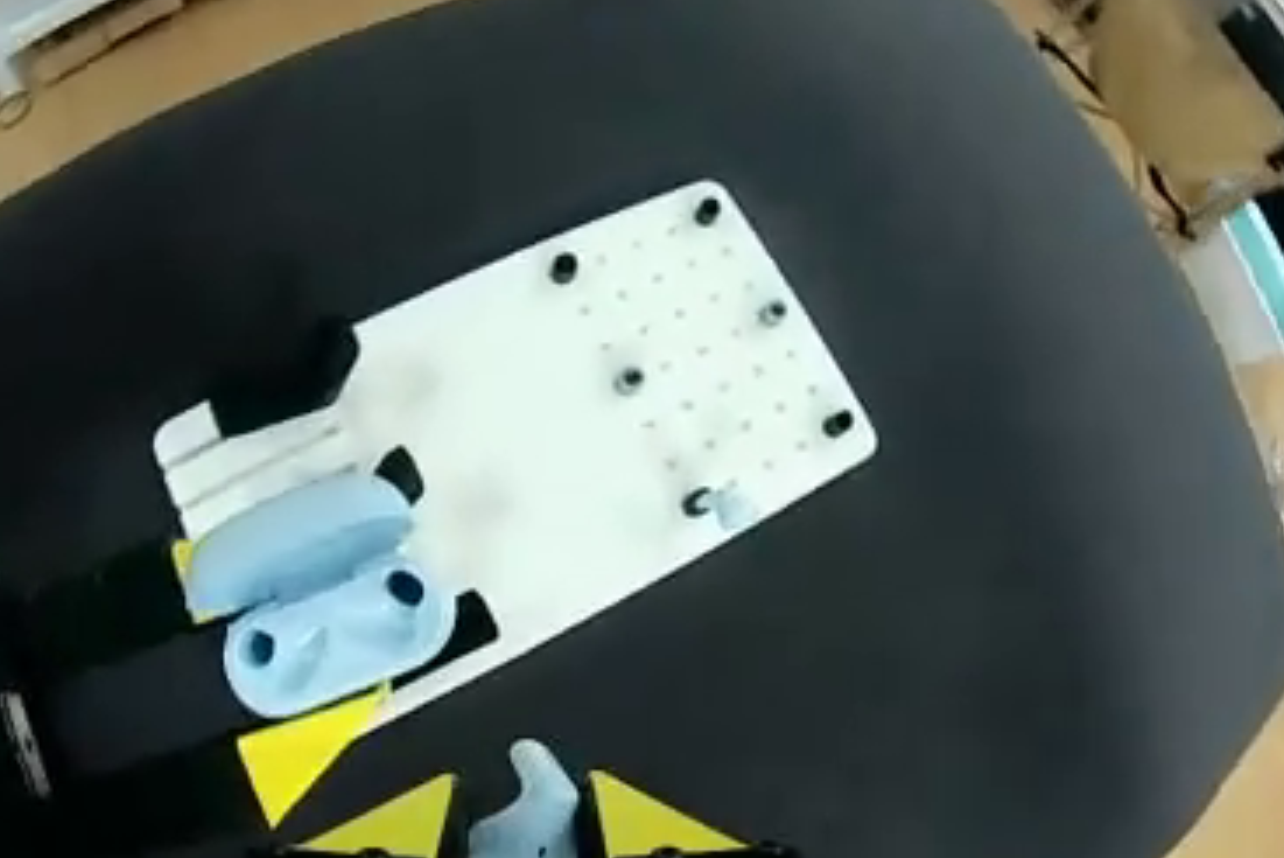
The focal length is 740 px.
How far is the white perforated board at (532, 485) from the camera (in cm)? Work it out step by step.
Physical size ≈ 15.7 cm
Opposite edges: (435, 291), (596, 613)
Apparent size = √((596 - 435)² + (613 - 291)²) = 360 px
Depth = focal length × physical size / apparent size = 740 × 15.7 / 360 = 32.3 cm
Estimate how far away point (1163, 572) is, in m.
0.34
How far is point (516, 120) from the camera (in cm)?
34.3
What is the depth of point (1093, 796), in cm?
31.4
